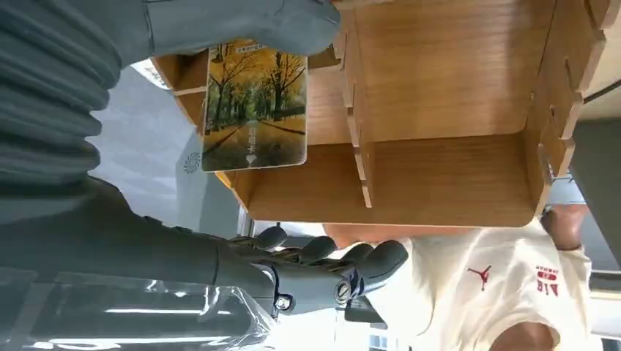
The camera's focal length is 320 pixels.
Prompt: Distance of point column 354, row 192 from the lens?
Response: roughly 24.7 centimetres

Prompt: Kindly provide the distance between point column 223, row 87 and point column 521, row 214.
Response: roughly 20.0 centimetres

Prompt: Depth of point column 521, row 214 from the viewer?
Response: roughly 20.5 centimetres

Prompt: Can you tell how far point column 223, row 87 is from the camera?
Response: roughly 16.4 centimetres

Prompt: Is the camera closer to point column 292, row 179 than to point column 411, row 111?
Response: nope

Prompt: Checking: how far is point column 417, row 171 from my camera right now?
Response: roughly 24.0 centimetres

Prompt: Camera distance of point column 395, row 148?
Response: roughly 25.3 centimetres

